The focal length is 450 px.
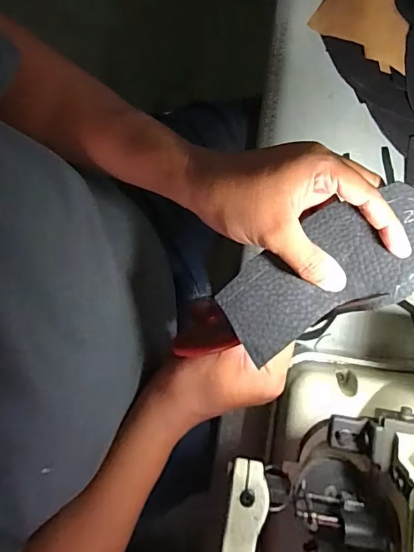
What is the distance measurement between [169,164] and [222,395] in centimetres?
18.4

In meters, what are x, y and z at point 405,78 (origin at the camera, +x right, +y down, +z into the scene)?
(0.246, -0.243, 0.495)

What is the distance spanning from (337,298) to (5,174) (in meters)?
0.246

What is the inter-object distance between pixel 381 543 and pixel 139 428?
0.185m

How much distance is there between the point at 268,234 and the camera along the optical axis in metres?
0.309

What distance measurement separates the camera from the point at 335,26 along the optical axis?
51.3 cm

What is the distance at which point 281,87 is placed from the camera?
21.93 inches

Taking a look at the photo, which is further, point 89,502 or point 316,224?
point 89,502

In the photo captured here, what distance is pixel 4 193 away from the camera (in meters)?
0.288

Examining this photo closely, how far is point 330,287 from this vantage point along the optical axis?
33.8 cm

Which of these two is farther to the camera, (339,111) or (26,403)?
(339,111)

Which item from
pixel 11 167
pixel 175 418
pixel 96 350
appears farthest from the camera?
pixel 175 418

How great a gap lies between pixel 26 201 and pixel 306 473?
290 millimetres

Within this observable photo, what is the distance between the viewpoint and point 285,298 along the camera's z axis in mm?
343

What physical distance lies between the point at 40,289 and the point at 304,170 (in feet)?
0.623

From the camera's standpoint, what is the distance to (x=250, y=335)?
1.114 ft

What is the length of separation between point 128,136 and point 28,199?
0.082 meters

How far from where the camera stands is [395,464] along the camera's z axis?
1.129 feet

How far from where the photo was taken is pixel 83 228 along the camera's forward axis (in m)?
0.345

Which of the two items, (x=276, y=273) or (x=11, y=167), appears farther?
(x=276, y=273)

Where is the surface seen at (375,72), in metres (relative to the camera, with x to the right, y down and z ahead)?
(0.211, -0.255, 0.503)

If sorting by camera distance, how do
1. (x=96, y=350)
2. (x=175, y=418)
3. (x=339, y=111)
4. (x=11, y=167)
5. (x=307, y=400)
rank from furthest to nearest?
(x=339, y=111) → (x=307, y=400) → (x=175, y=418) → (x=96, y=350) → (x=11, y=167)

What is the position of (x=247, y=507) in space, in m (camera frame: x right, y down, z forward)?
(0.030, 0.149, 0.367)
